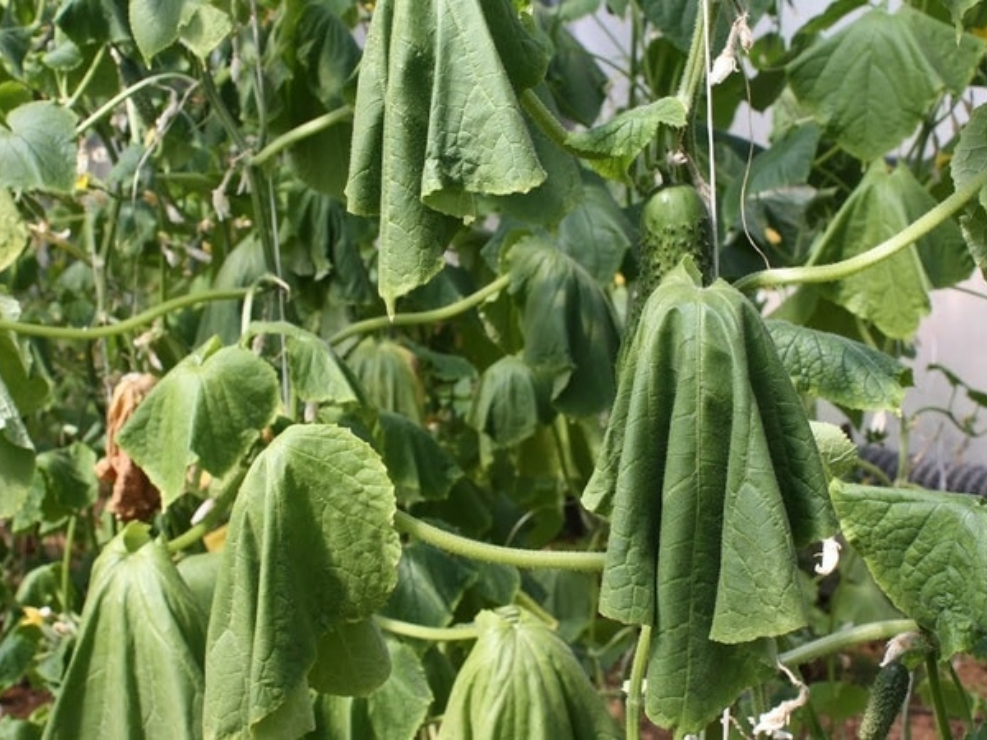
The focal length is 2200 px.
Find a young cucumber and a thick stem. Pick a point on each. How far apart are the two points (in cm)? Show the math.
Young cucumber: pixel (670, 240), depth ≈ 101.9 cm
Thick stem: pixel (867, 255), depth ≈ 102.7 cm
Offset across the image ≈ 9.3 cm
Depth offset = 102.7 - 101.9 = 0.8 cm
Straight-line distance = √(offset across the image² + depth offset²) = √(9.3² + 0.8²) = 9.3 cm
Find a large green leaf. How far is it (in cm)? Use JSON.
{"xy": [704, 497], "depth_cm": 93.2}
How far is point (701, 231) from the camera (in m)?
1.020
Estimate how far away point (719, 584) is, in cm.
92.7
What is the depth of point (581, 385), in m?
1.476
